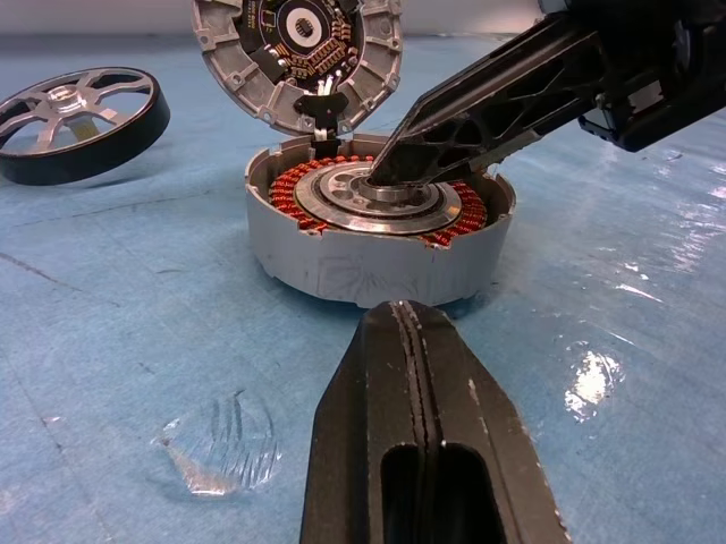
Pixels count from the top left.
- Is the camera closer to the motor housing @ (340, 254) than to the small wrinkle @ (214, 442)?
A) No
B) Yes
- A
- What's the distance from my viewpoint to pixel (457, 512)?
A) 4.4 inches
B) 2.4 inches
C) 1.3 inches
- B
- Is the separation between pixel (381, 338) and the camera under 6 inches?
A) No
B) Yes
- B
- I'm wondering how far pixel (317, 117) is from the motor housing @ (340, 254).
A) 3.1 inches
B) 1.6 inches
C) 0.9 inches
- A
- Need to know the nearer one: pixel (454, 155) or pixel (8, 467).
A) pixel (8, 467)
B) pixel (454, 155)
- A
